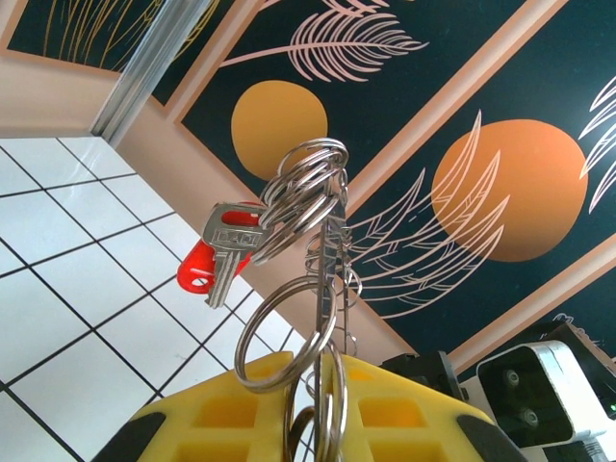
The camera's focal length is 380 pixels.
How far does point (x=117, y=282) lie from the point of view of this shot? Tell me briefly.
488 millimetres from the camera.
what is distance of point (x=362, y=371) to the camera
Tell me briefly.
Looks like 81 millimetres.
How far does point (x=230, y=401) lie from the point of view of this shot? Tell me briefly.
The depth is 72 millimetres.
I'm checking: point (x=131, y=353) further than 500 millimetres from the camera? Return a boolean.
false
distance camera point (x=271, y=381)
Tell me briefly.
Point (x=271, y=381) sits about 75 millimetres away.
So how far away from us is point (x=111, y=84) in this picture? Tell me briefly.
Roughly 673 millimetres from the viewpoint.
